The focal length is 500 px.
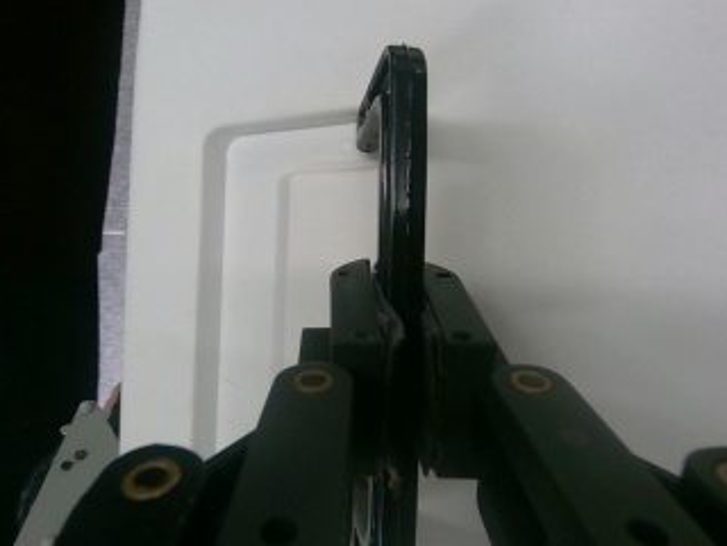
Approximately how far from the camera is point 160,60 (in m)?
0.224

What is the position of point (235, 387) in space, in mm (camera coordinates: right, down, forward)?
(-56, 50, 214)

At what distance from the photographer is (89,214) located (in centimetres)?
104.0

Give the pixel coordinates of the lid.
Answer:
(603, 205)

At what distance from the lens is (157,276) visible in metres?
0.224

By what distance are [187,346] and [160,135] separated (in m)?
0.098

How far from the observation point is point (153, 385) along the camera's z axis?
223mm

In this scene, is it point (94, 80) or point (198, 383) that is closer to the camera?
point (198, 383)

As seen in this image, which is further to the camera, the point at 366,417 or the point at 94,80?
the point at 94,80

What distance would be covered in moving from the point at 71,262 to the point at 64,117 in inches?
11.63

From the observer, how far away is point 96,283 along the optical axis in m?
1.071

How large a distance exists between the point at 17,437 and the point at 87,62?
76.2cm

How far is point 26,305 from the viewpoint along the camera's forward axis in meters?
0.937

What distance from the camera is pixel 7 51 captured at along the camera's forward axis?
858mm

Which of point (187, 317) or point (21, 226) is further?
point (21, 226)

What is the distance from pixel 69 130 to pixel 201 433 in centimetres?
99.1

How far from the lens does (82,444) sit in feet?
0.760

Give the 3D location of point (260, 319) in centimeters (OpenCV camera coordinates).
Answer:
(-4.4, 2.0, 21.0)
